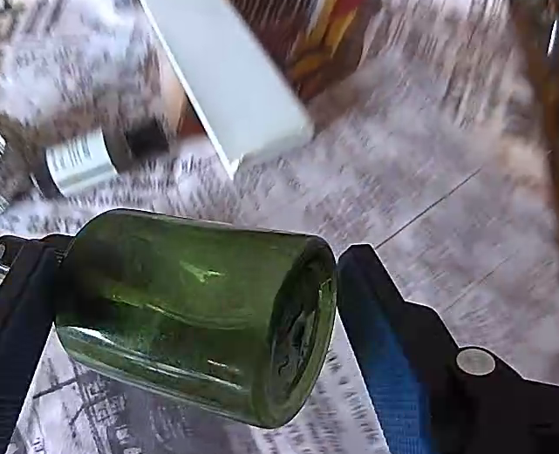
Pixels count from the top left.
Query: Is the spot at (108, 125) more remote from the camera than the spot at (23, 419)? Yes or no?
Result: yes
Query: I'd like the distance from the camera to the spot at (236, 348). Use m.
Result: Approximately 0.095 meters.
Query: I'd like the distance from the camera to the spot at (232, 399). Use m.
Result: 0.098 meters, roughly.
